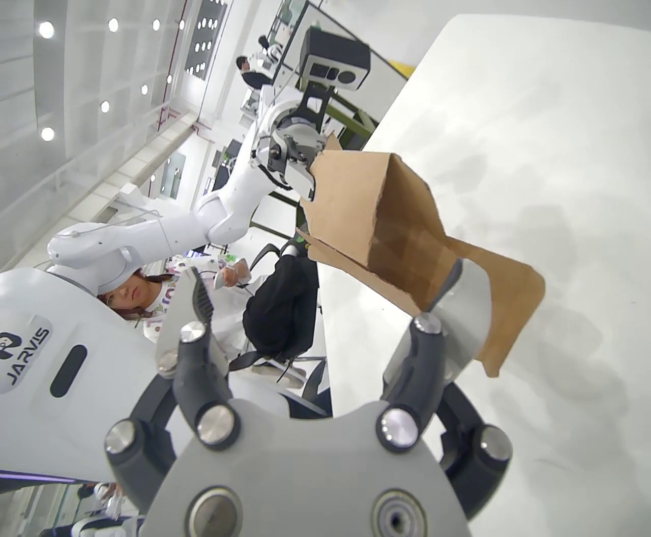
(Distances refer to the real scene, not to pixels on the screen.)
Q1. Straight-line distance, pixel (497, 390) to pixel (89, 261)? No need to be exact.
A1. approx. 65 cm

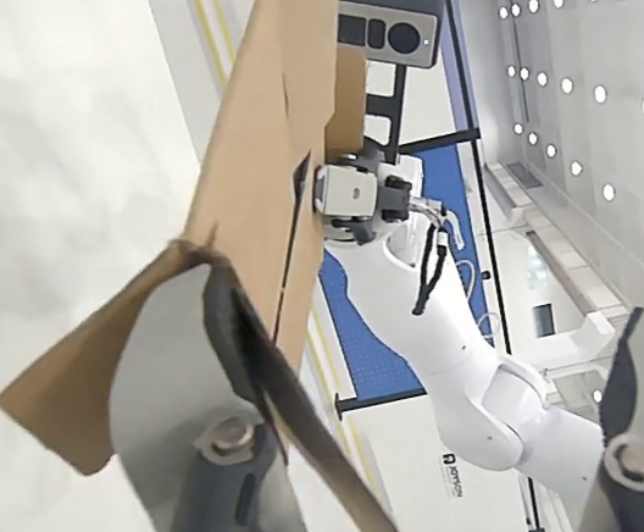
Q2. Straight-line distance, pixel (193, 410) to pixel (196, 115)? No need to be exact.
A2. approx. 264 cm

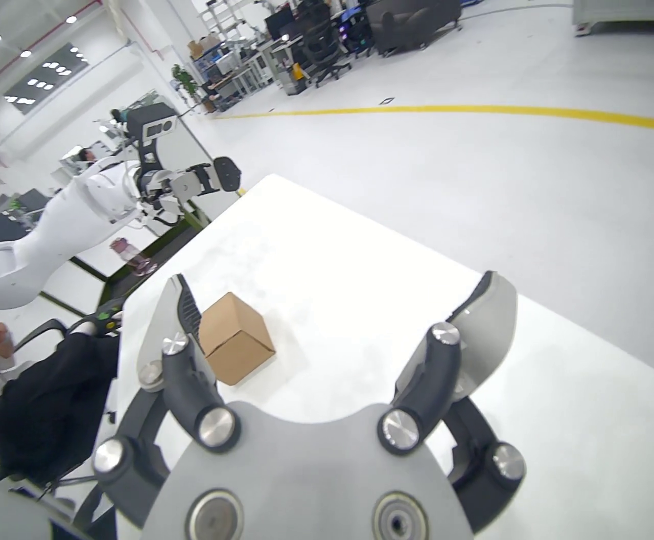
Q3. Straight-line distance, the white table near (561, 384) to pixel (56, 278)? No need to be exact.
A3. approx. 401 cm

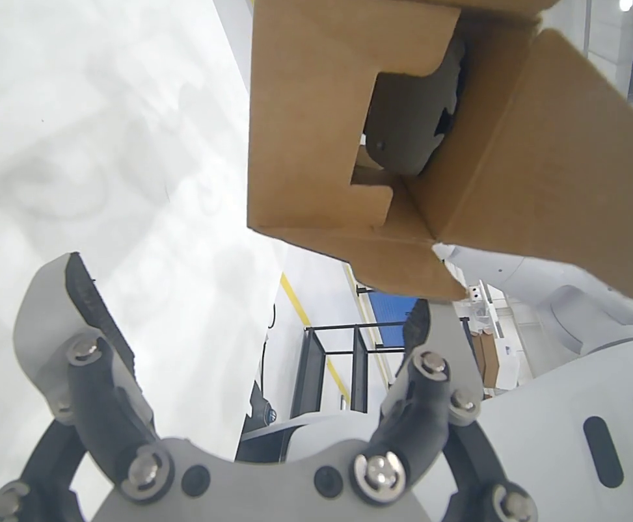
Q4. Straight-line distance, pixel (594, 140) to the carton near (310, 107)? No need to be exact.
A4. approx. 8 cm

